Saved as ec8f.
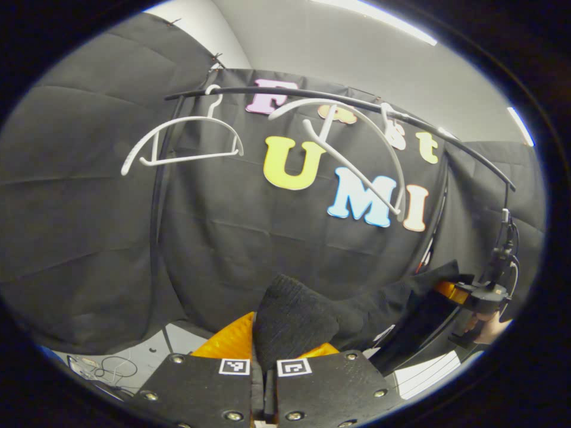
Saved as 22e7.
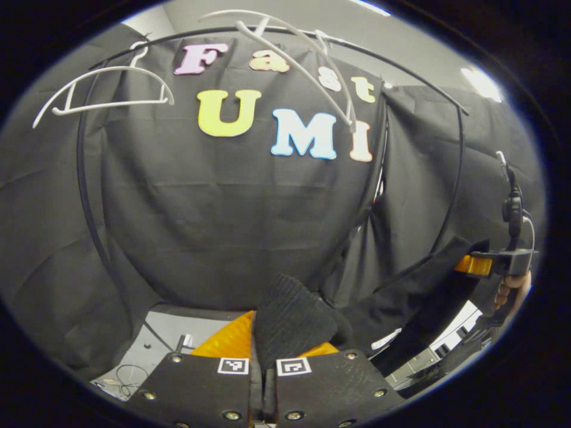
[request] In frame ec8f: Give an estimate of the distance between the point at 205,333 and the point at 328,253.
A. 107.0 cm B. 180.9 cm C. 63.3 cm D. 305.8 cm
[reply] A
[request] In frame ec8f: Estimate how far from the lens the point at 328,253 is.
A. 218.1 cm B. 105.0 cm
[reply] B
